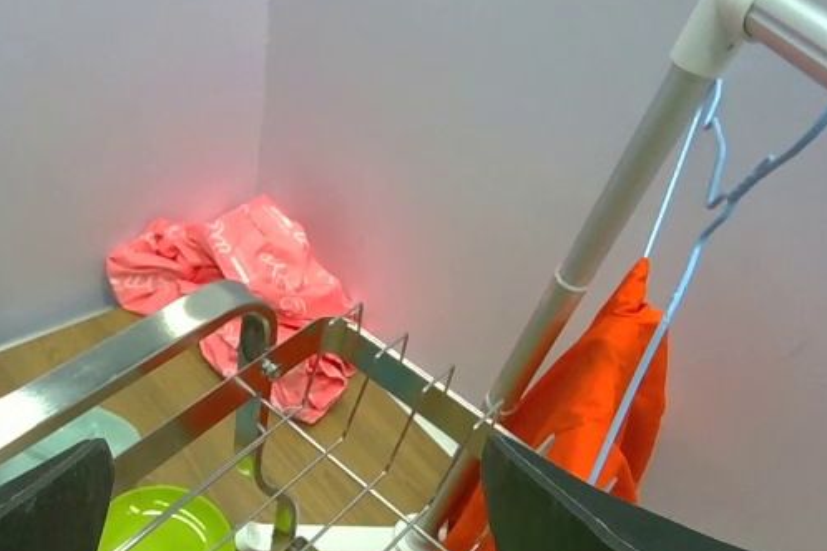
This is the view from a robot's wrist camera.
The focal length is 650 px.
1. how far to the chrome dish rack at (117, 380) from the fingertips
129 mm
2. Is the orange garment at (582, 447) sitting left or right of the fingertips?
right
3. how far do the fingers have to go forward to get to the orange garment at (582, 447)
129 mm
